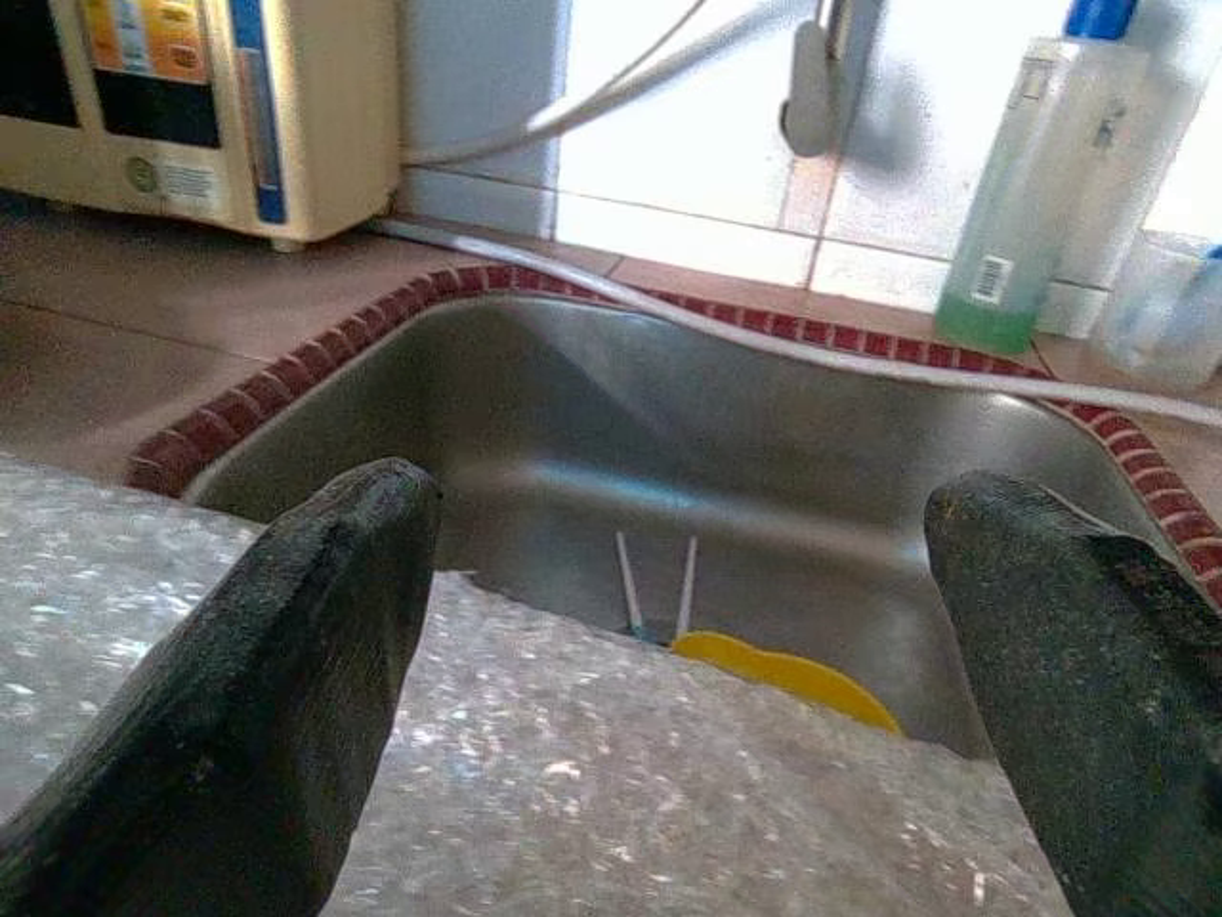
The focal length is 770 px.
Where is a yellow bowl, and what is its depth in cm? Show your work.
Pixel: (854, 698)
Endpoints: (684, 635), (887, 709)
Size in the image = sqrt((887 - 684)**2 + (709 - 635)**2) = 216 px
Real size ~ 9.8 cm
Depth = focal length * real size / size in the image = 770 * 9.8 / 216 = 34.9 cm
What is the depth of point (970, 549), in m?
0.088
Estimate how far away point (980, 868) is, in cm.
15.1
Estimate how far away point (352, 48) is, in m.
0.431
